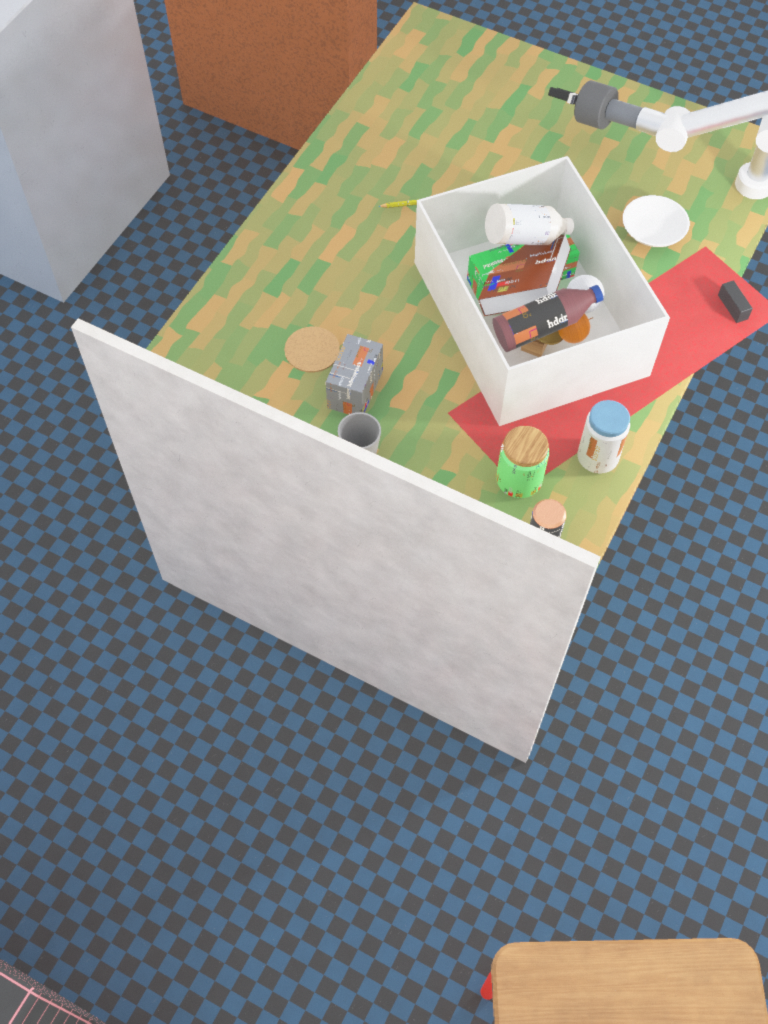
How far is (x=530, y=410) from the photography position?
2.14 metres

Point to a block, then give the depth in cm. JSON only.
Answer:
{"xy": [735, 301], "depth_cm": 223.8}

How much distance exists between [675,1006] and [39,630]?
158.3 cm

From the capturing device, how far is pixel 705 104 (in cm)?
357.2

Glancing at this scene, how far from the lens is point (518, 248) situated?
224.9 centimetres

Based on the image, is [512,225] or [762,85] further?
[762,85]

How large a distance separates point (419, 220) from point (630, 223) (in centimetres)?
44.8

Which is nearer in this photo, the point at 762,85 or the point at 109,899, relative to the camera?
the point at 109,899

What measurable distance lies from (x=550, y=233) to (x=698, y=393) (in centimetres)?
105.5

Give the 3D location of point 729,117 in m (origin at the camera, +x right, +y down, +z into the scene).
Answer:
(0.639, -0.730, 2.234)

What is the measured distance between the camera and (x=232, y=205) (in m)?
3.38

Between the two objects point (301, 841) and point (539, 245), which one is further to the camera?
point (301, 841)

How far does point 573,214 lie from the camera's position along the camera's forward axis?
2.28m

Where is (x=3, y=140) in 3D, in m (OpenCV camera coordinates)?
(-0.852, -0.832, 2.705)

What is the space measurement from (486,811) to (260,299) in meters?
1.16

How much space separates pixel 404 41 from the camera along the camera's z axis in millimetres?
2623

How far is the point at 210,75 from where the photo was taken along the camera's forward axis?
3.40m

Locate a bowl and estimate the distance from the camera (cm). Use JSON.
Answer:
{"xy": [656, 221], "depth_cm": 237.3}

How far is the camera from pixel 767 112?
221.1cm
